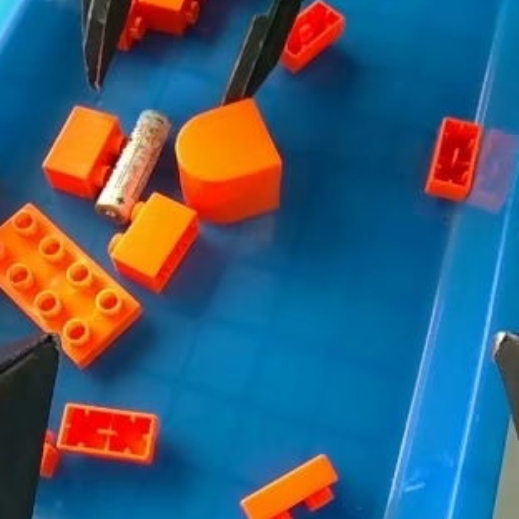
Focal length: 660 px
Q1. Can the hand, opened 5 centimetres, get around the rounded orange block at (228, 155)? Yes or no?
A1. Yes

